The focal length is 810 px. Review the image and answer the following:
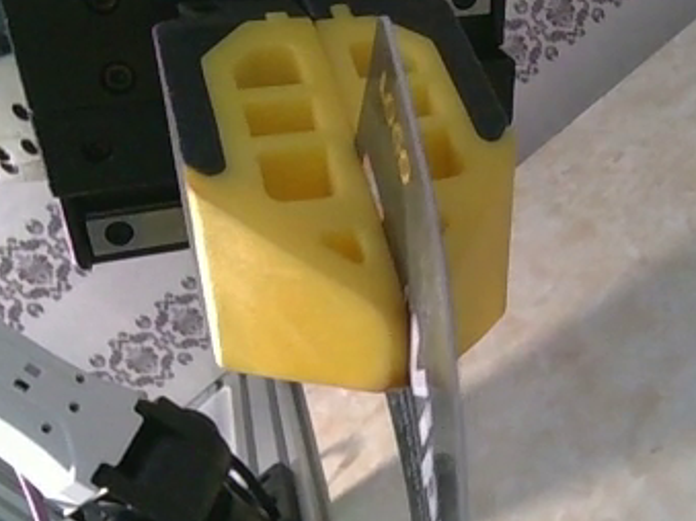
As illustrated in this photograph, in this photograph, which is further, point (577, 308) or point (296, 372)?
point (577, 308)

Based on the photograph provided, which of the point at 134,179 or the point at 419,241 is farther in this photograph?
the point at 134,179

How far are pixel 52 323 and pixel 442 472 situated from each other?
772mm

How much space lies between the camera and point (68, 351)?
2.657 feet

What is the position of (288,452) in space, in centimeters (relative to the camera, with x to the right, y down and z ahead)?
(-4.6, 15.3, 64.9)

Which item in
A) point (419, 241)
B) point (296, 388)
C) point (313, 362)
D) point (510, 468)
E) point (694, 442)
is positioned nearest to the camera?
point (419, 241)

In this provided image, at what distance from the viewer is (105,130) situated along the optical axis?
0.164 m

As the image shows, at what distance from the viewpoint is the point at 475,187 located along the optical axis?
0.391ft

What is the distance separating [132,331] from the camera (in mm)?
813

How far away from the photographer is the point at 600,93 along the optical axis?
31.82 inches

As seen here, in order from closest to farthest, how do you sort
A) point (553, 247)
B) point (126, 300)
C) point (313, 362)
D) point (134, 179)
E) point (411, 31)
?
1. point (313, 362)
2. point (411, 31)
3. point (134, 179)
4. point (553, 247)
5. point (126, 300)

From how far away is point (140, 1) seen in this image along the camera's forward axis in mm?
152

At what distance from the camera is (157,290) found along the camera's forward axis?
80.3 cm

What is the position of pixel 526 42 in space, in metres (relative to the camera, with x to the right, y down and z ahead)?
(0.175, -0.214, 0.777)

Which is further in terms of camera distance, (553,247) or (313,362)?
(553,247)

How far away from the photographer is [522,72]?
78.8 cm

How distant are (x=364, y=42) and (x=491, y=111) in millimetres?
25

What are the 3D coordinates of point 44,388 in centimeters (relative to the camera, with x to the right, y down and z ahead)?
(-16.5, 7.0, 46.1)

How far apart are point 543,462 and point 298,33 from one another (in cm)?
37.7

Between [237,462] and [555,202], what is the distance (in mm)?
327

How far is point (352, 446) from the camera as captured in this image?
0.602 m

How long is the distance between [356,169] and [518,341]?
0.459m

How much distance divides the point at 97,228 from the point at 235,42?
65 mm
